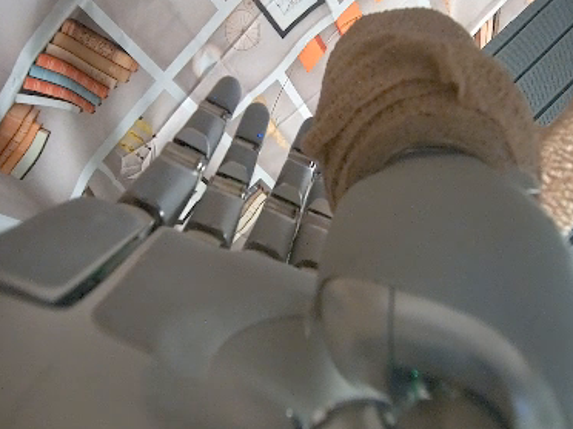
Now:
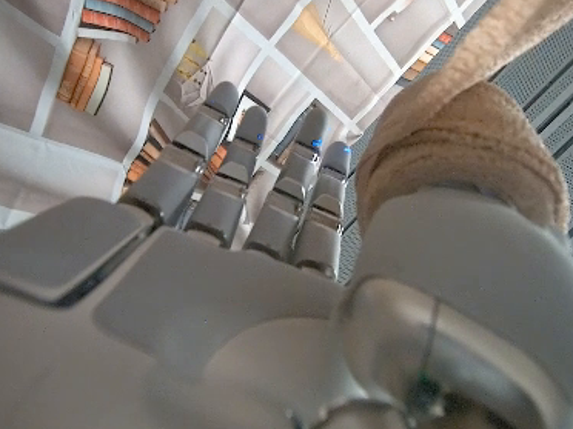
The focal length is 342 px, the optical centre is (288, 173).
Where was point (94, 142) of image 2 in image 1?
[15, 207]
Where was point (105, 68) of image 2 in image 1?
[41, 134]
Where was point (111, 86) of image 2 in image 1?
[45, 152]
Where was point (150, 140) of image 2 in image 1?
hidden
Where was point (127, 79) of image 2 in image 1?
[64, 146]
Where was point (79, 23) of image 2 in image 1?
[19, 89]
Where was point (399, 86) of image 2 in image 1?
hidden
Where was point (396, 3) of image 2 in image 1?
hidden
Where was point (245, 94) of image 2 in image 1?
hidden
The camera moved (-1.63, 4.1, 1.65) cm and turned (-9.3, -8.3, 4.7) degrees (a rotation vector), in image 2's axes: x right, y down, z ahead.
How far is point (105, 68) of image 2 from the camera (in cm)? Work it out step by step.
In image 1: (41, 134)
Lens distortion: small, but non-square pixels can throw off triangulation
Depth by eye ≈ 56.7 cm
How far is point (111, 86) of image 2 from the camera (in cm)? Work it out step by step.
In image 1: (45, 152)
Lens distortion: small, but non-square pixels can throw off triangulation
Depth by eye ≈ 58.6 cm
